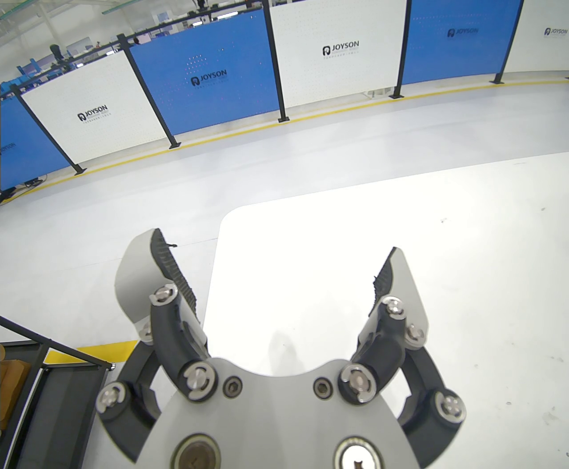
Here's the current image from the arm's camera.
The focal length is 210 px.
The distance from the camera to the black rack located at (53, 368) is 0.9 m.
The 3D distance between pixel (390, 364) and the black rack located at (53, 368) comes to 1.5 m.
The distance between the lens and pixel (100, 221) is 1.9 m.
